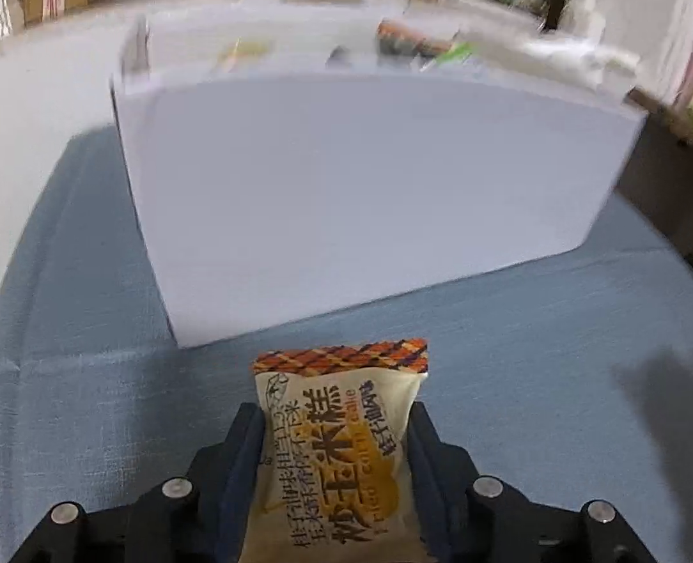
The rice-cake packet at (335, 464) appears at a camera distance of 0.100 meters.
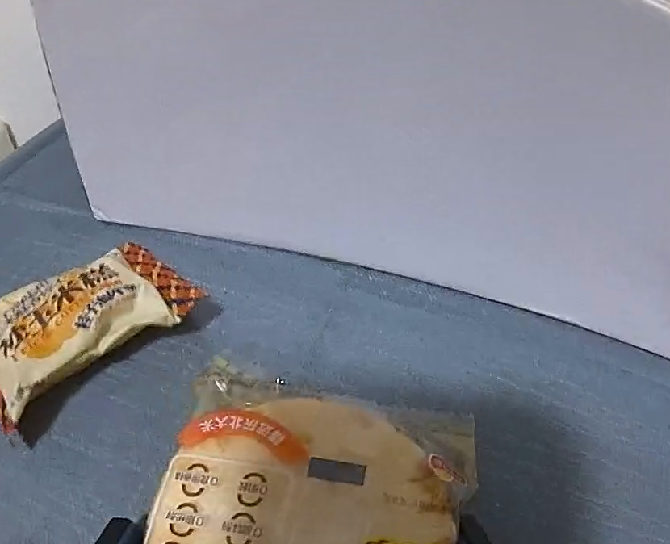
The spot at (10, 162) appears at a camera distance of 0.256 meters.
